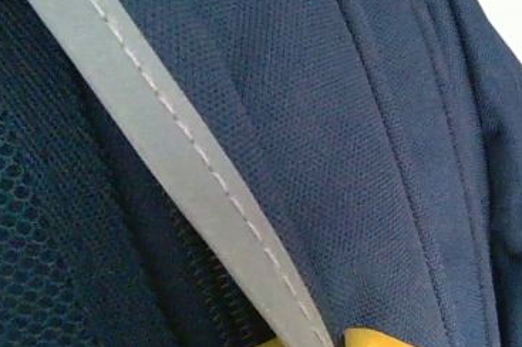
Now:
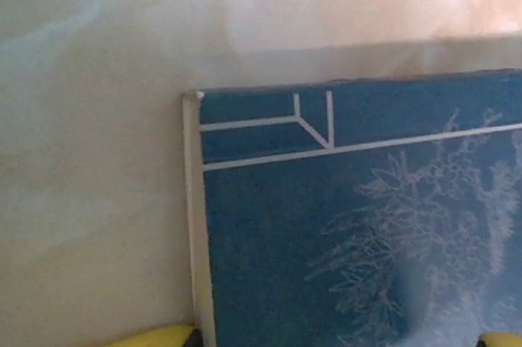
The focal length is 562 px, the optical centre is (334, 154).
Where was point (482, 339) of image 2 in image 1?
on the gripper
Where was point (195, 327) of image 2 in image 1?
on the gripper
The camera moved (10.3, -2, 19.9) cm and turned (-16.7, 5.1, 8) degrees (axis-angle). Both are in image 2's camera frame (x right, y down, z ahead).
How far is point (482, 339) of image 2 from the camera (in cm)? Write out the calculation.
Match in image 1: it moves with the camera, so can't triangulate
Depth by eye ~ 8.8 cm
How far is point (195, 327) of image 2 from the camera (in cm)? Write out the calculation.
Match in image 1: it moves with the camera, so can't triangulate
Depth by eye ~ 9.1 cm
